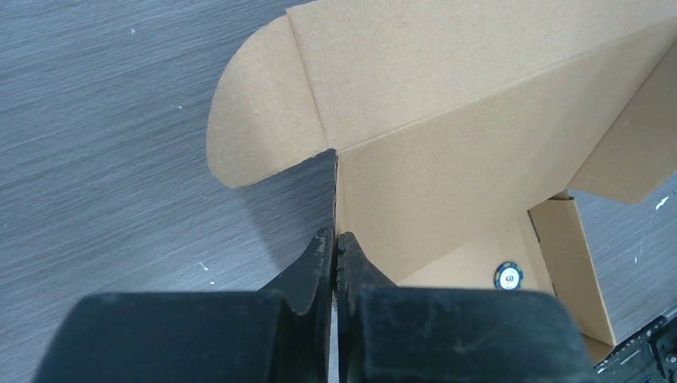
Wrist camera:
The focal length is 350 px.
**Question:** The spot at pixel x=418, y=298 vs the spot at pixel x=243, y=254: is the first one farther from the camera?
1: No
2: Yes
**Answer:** 1

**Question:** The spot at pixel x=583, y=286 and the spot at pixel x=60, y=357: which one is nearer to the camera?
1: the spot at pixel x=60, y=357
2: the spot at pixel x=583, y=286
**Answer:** 1

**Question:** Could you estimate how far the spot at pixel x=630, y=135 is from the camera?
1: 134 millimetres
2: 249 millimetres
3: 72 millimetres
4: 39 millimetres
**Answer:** 2

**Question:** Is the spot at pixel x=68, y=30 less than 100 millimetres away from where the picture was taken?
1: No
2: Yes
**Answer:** 1

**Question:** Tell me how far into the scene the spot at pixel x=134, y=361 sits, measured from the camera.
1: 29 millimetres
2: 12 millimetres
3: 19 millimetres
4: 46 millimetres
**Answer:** 1

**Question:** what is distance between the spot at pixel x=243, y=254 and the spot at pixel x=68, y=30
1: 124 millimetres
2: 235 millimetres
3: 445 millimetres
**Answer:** 2

